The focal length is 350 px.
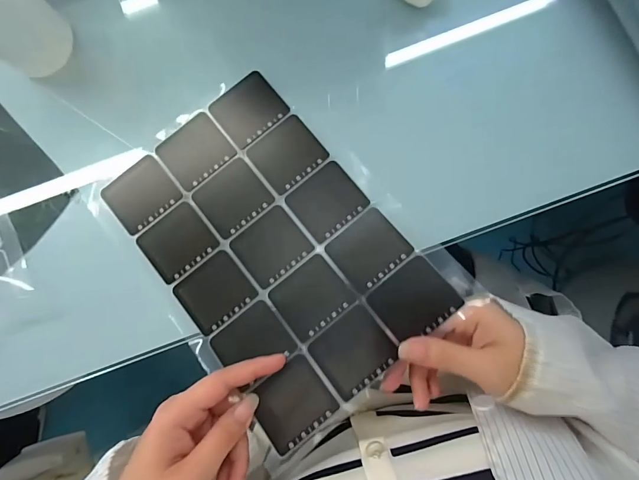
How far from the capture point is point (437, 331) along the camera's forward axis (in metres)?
0.26

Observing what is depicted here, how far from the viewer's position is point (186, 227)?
29.8 centimetres

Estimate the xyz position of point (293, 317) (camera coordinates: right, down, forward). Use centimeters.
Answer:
(-2.1, 6.1, 28.2)

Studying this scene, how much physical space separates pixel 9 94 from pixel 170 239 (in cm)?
21.8

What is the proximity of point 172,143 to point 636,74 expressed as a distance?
1.271 ft

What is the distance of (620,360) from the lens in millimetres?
276

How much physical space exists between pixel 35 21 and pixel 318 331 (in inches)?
13.27

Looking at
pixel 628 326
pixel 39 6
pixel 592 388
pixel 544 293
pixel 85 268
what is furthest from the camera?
pixel 628 326

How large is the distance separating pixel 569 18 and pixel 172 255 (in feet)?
1.31

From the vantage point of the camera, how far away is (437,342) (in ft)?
0.82

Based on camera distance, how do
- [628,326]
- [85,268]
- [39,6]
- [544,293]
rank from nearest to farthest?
[39,6], [85,268], [544,293], [628,326]

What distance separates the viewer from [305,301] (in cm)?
28.4

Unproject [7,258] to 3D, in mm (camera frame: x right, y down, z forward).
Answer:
(-257, 15, 293)

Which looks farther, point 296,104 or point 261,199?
point 296,104

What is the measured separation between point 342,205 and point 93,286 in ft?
0.88

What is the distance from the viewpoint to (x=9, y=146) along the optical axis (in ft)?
1.03

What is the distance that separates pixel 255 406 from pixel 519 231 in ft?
2.51

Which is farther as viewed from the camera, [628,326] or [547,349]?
[628,326]

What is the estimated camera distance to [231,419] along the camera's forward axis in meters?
0.25

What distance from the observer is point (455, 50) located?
1.260 feet

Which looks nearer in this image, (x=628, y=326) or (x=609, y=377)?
(x=609, y=377)

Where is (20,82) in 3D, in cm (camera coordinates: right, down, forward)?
(-28.7, -15.1, 34.0)

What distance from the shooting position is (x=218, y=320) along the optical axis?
28.7 centimetres
